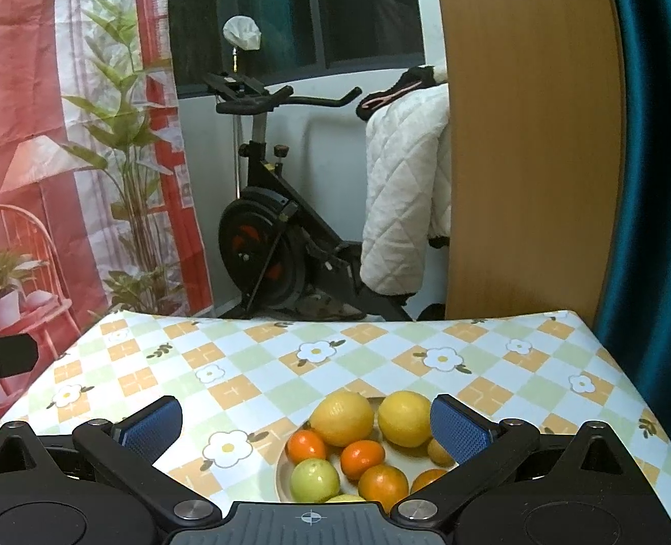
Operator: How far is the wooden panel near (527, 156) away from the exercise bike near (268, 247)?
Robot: About 101.6 centimetres, straight-line.
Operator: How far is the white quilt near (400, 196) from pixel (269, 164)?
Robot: Somewhere around 64.2 centimetres.
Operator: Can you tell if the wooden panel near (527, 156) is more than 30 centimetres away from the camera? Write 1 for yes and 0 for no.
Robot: 1
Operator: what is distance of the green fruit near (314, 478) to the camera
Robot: I'd say 28.4 centimetres.
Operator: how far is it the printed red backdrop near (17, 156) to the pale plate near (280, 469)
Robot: Roughly 97.3 centimetres.
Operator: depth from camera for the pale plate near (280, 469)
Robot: 32.1 centimetres or so.
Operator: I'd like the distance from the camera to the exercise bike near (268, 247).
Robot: Around 139.3 centimetres.
